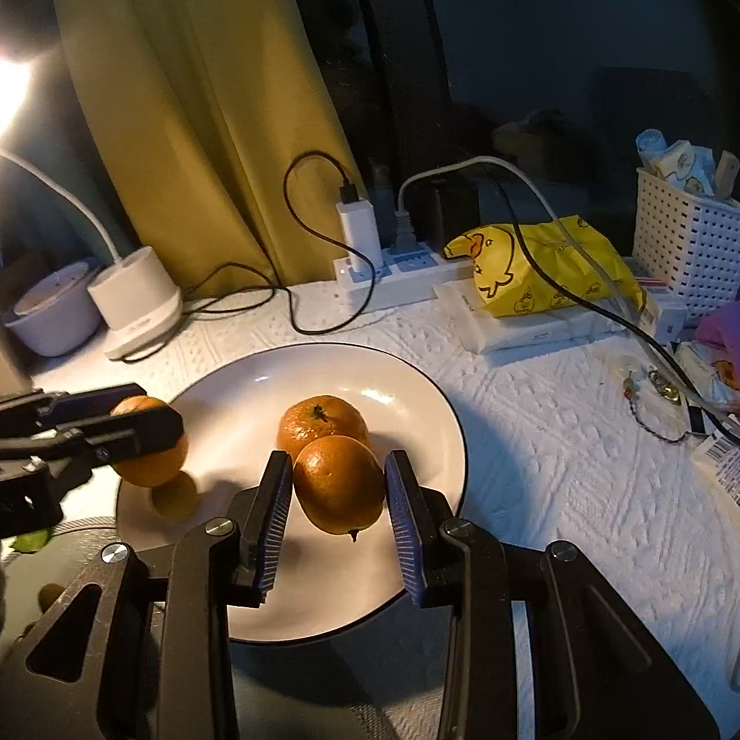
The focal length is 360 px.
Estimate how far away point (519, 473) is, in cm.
15.7
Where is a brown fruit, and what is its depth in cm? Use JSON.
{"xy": [337, 475], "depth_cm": 11.2}
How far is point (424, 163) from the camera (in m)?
0.314
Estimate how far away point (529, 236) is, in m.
0.213
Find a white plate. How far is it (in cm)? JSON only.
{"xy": [331, 582], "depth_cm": 12.9}
